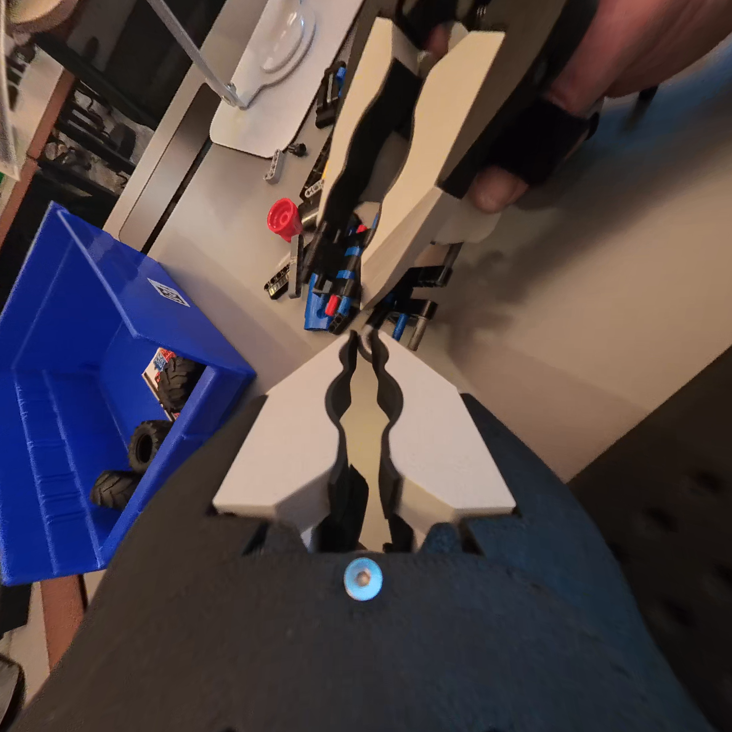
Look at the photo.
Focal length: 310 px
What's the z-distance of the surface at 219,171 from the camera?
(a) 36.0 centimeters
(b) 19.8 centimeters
(a) 36.0 centimeters
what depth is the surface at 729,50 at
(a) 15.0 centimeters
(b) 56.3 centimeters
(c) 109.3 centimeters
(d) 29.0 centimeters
(a) 15.0 centimeters
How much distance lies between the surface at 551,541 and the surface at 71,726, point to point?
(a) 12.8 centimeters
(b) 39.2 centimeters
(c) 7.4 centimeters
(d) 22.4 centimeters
(c) 7.4 centimeters
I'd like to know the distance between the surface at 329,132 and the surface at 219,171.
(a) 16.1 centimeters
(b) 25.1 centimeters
(a) 16.1 centimeters
